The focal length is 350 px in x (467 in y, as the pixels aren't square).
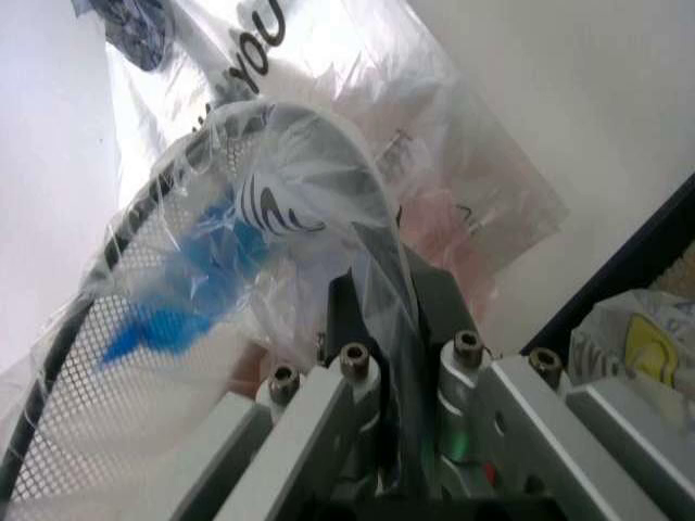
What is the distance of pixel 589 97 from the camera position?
341mm

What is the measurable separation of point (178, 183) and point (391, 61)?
0.162 m

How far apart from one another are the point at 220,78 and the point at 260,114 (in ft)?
0.702

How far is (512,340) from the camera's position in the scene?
0.432 metres

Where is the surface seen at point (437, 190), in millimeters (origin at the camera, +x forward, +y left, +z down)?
(272, -71, -42)

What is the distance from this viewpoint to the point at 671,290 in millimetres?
378

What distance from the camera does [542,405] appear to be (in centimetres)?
7.1

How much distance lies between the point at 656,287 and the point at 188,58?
519 millimetres

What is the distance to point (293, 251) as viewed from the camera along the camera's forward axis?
148 mm

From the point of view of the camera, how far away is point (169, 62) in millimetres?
319

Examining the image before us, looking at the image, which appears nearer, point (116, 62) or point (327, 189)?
point (327, 189)

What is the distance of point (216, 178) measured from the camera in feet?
0.495

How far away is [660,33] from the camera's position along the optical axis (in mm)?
322

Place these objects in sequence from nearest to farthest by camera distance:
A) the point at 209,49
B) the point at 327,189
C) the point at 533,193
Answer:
the point at 327,189 < the point at 533,193 < the point at 209,49

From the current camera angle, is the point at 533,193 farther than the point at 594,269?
No

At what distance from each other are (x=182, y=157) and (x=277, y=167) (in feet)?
0.174

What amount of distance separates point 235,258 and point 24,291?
458 mm

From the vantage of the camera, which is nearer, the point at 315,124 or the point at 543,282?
the point at 315,124

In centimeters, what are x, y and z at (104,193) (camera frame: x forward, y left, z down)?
(39.7, 27.5, -6.0)

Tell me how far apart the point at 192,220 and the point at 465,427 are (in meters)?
0.129

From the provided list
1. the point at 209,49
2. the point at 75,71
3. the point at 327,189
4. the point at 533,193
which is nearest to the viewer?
the point at 327,189

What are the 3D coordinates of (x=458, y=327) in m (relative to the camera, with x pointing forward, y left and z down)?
(0.103, -0.033, 0.014)

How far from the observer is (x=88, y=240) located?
41.7cm
